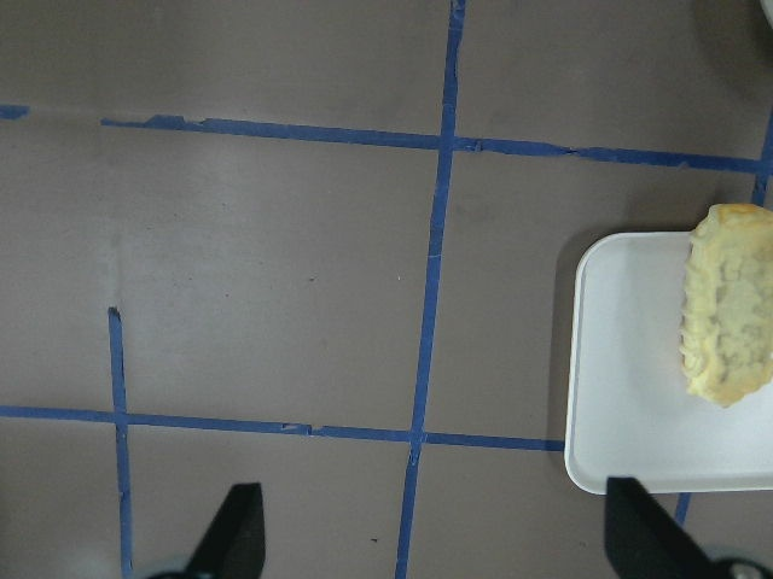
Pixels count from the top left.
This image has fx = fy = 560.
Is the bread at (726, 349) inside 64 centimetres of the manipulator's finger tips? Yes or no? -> Yes
